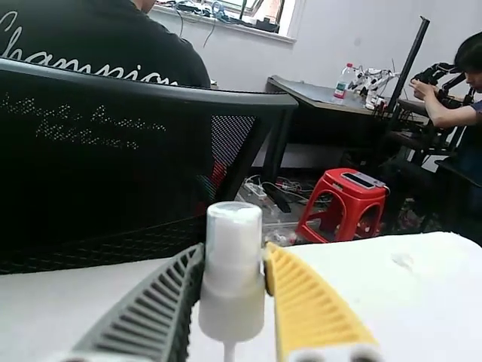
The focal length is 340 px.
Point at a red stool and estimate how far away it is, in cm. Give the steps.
Pixel: (346, 199)
Endpoints: (310, 196), (378, 225)
Apparent size = sqrt((378 - 310)^2 + (225 - 196)^2) = 74 px
Actual size: about 37.1 cm
Depth = focal length * actual size / apparent size = 340 * 37.1 / 74 = 170.5 cm
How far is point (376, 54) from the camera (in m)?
2.297
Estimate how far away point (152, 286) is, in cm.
9.6
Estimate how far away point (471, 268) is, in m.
0.498
